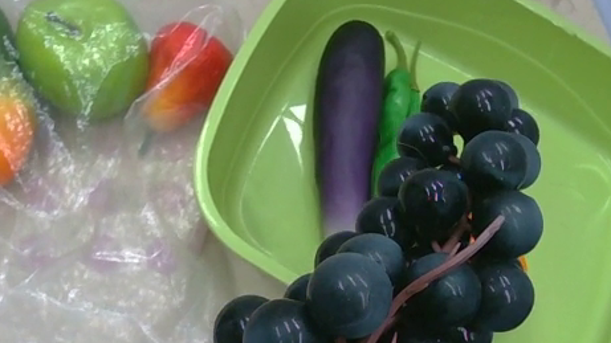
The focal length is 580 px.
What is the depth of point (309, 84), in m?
0.450
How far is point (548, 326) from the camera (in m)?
0.449
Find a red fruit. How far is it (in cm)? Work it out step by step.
Position in the image: (188, 57)
Edges: (154, 130), (202, 28)
Size in the image = √((202 - 154)² + (130 - 28)²) = 113 px
True size ≈ 7.7 cm
Depth = focal length · true size / size in the image = 580 · 7.7 / 113 = 39.5 cm
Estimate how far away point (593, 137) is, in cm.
49.7
